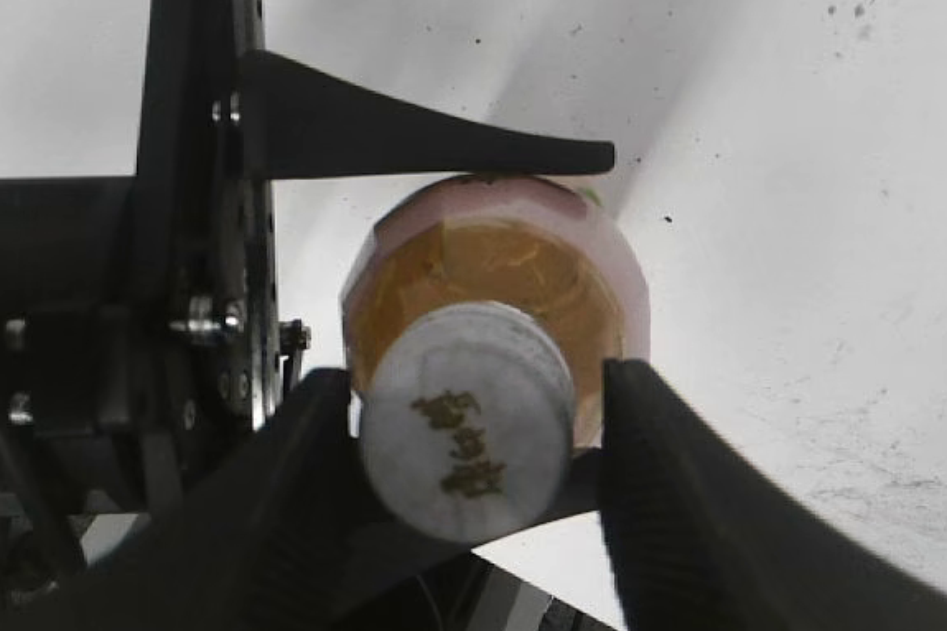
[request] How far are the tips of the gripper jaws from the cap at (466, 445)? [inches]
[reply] 0.5 inches
